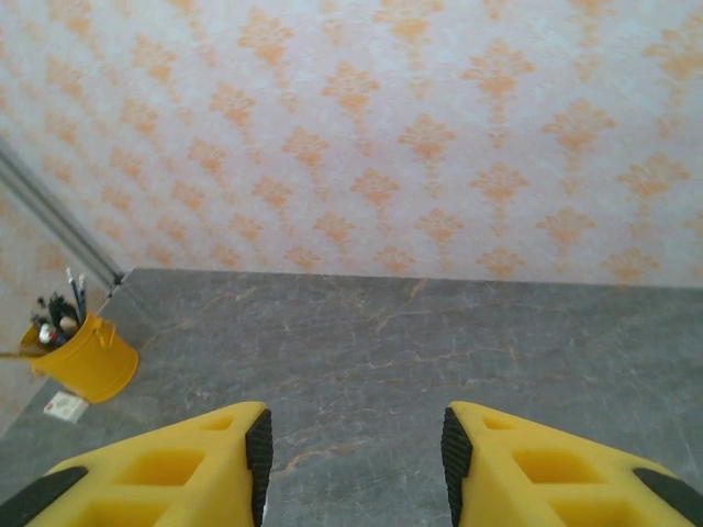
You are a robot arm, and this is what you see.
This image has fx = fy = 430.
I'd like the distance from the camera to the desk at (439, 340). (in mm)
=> The estimated depth of the desk at (439, 340) from the camera is 534 mm.
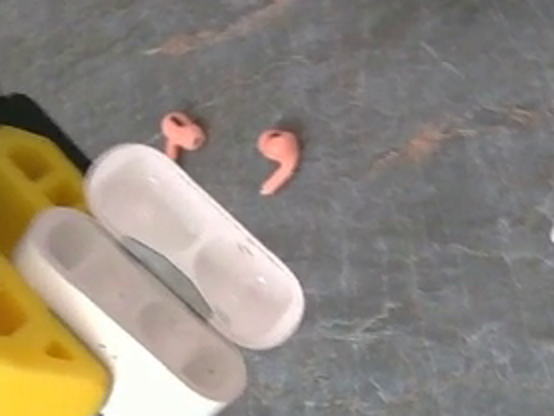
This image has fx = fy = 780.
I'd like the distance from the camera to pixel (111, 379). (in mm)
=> The estimated depth of pixel (111, 379) from the camera is 177 mm.
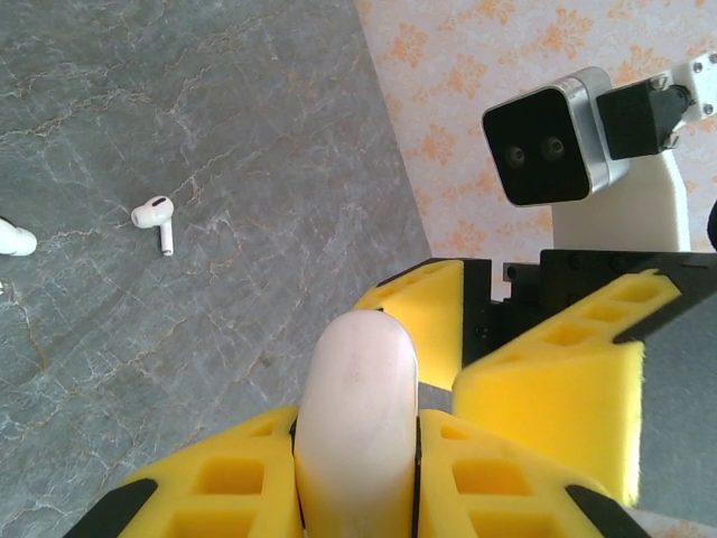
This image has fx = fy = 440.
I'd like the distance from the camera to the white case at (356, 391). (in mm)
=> The estimated depth of the white case at (356, 391) from the camera is 71 mm.
